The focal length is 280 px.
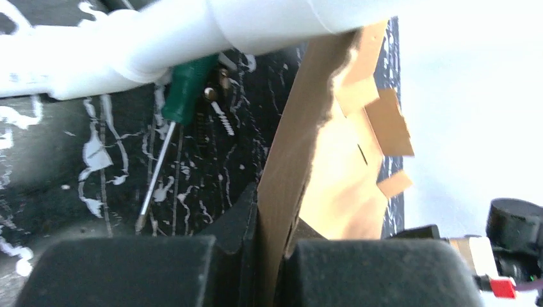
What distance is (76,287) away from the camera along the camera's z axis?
0.03m

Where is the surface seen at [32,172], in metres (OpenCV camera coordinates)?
(-0.119, 0.008, 0.139)

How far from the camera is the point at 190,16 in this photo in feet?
0.30

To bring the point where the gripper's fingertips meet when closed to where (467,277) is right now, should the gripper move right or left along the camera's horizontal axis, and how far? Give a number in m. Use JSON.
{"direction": "right", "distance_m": 0.025}

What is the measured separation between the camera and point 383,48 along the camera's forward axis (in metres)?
0.56

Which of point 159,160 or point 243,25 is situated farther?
point 159,160

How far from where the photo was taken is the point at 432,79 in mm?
649

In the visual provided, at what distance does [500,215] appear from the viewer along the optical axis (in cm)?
36.7

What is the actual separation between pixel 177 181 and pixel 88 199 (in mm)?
59

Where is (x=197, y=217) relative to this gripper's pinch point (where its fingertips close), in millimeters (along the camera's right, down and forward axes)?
(-52, 30, 68)

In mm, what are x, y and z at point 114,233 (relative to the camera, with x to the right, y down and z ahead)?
(-94, 48, 170)

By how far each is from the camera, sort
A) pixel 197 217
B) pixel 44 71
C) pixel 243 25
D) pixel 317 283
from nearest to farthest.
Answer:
pixel 317 283 → pixel 243 25 → pixel 44 71 → pixel 197 217

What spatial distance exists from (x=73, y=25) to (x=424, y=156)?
2.441 ft

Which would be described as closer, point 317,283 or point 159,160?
point 317,283

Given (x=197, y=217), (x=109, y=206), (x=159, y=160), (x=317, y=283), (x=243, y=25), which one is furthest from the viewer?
(x=197, y=217)

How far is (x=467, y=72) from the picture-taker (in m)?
0.61

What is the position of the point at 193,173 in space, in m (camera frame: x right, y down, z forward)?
(-0.056, 0.014, 0.214)

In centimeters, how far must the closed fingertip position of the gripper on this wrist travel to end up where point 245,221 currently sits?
5.9

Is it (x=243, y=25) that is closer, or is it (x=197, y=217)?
(x=243, y=25)

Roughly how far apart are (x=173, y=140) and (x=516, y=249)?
0.45 metres

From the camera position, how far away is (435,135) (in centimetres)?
66.9

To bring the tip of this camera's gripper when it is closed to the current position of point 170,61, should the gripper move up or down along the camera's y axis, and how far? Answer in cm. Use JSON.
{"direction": "up", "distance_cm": 5.8}

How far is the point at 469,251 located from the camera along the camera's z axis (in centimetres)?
31.3

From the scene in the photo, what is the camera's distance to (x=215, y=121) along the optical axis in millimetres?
229

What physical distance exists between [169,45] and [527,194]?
77.5 cm

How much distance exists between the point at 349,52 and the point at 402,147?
0.45m

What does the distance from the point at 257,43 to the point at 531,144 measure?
0.73 m
